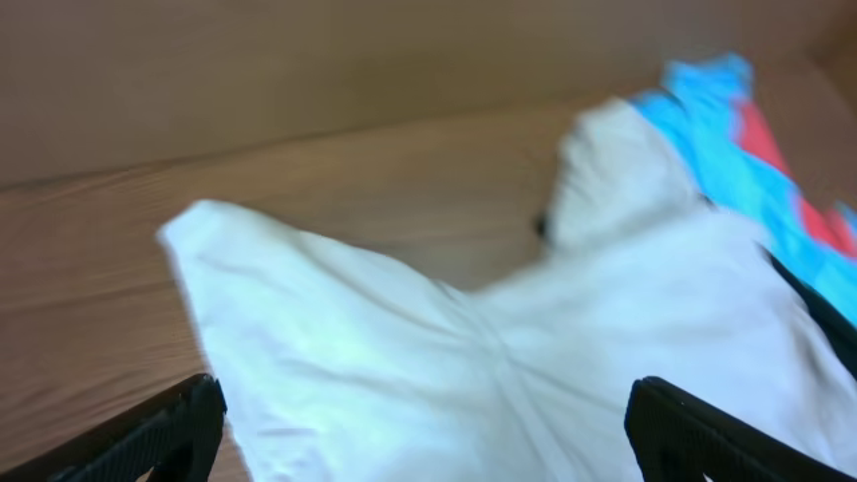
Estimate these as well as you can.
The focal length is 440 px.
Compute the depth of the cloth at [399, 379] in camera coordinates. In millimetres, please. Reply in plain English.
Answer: The cloth at [399, 379] lies at roughly 427 millimetres from the camera.
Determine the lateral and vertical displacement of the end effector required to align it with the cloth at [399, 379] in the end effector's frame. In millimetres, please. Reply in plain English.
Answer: In gripper coordinates, pointing the fingers straight at the cloth at [399, 379] calls for a shift of 26 millimetres to the left and 232 millimetres down.
